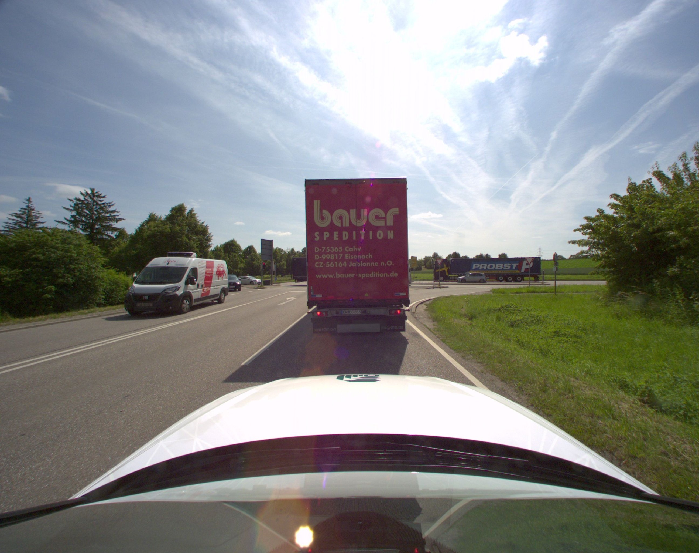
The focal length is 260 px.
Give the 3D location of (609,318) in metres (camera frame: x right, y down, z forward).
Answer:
(8.33, 1.41, 8.55)

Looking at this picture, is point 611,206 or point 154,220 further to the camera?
point 154,220

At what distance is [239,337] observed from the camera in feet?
21.4

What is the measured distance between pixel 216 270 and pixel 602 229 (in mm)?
17967

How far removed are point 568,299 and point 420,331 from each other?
1235cm

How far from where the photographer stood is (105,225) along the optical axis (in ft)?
169

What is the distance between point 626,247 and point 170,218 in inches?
1475

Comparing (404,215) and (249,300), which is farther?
(249,300)

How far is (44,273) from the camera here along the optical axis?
13287 mm

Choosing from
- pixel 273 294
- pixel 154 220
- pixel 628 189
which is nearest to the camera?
pixel 628 189

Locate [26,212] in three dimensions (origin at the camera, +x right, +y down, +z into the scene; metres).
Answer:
(-56.92, -10.64, 45.46)

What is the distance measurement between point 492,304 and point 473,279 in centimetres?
3081

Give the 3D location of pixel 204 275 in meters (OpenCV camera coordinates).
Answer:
(-7.23, 0.00, 12.62)

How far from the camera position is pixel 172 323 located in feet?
28.2

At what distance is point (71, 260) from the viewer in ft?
46.5

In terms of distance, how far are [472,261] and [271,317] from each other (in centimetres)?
4201

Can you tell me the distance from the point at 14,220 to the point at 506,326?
238 ft

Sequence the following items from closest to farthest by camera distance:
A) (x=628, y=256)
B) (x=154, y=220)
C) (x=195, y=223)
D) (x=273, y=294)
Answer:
(x=628, y=256) → (x=273, y=294) → (x=195, y=223) → (x=154, y=220)

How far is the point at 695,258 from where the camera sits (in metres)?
7.10

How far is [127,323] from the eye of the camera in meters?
8.78

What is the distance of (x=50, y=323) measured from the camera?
8.56 meters

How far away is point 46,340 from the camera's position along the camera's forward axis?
643cm

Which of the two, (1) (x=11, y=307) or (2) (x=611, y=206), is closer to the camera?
(2) (x=611, y=206)
